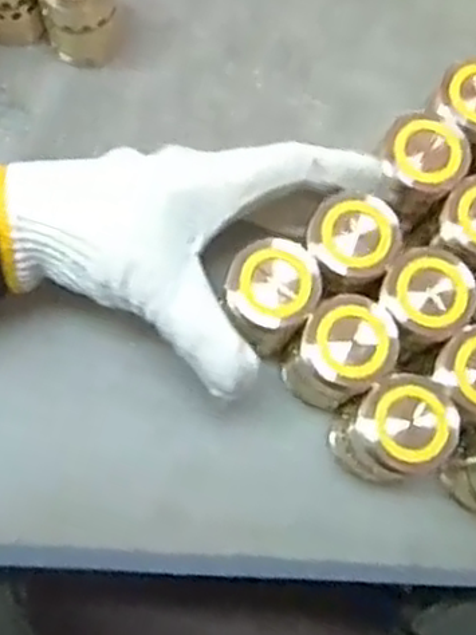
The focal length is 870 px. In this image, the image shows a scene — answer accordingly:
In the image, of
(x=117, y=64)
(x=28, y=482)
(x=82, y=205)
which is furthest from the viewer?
(x=117, y=64)

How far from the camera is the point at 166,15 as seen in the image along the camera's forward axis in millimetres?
486

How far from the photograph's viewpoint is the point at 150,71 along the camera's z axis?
47.4 cm

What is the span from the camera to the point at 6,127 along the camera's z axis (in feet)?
1.51

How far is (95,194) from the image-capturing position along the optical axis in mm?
380

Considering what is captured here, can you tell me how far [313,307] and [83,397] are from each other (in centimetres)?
12.2

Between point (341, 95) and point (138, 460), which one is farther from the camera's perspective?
point (341, 95)

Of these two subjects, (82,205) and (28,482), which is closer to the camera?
(82,205)

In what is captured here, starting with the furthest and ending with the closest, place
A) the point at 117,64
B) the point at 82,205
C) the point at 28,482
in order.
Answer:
the point at 117,64 > the point at 28,482 > the point at 82,205

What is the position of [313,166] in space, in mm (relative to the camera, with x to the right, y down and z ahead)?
(34, -68, 388)

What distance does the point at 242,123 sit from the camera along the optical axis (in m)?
0.48

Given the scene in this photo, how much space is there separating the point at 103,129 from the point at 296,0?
13.9cm

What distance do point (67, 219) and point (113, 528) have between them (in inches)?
5.96

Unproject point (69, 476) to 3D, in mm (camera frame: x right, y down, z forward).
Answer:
(-81, 76, 422)

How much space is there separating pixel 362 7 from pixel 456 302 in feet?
0.68

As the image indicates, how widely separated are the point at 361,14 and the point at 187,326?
0.776 ft

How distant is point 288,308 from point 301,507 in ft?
0.36

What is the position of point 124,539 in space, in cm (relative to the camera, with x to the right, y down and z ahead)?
(-5.4, 10.4, 42.2)

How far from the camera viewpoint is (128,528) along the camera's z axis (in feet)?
1.38

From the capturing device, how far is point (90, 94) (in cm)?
46.5

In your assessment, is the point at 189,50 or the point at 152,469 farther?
the point at 189,50

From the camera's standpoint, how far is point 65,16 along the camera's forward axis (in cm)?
42.7

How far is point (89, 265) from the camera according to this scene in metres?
0.37
